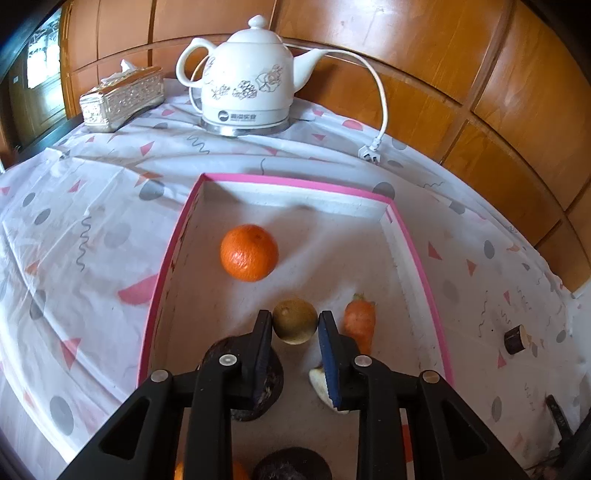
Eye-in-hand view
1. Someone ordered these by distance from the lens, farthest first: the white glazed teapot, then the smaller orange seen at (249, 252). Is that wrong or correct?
correct
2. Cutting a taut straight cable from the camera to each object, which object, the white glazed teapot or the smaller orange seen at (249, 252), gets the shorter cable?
the smaller orange
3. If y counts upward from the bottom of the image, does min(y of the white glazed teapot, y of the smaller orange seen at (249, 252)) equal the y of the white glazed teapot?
no
